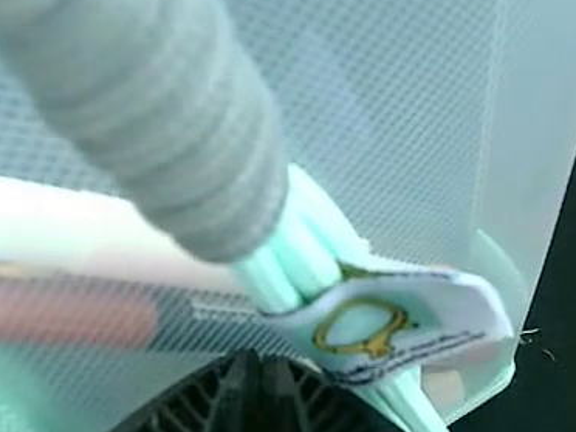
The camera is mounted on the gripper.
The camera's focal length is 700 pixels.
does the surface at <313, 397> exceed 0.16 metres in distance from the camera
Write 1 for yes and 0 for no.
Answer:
0
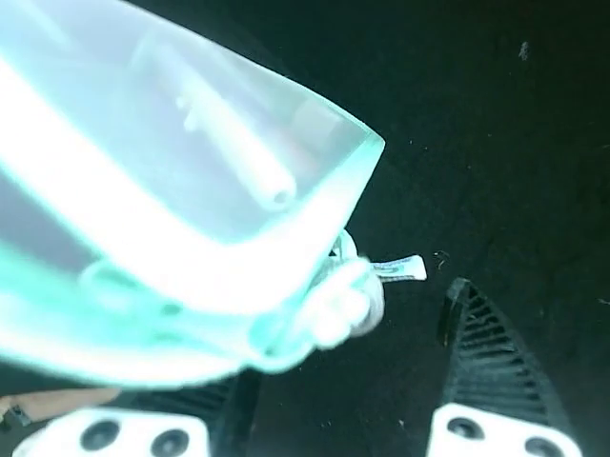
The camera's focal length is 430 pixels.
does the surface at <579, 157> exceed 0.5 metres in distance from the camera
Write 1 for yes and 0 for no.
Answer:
0
